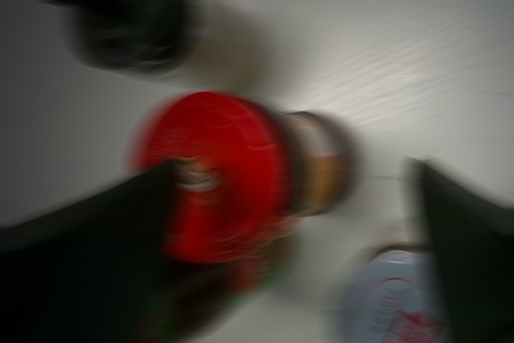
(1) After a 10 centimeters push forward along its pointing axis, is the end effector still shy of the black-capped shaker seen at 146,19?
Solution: No.
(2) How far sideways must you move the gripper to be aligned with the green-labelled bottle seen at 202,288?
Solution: Left 4.5 centimeters.
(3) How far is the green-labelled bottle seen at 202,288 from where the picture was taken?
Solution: 19.2 centimeters.
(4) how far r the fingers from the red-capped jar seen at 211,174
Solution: 3.4 centimeters.
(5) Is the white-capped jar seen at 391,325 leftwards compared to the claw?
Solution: No.
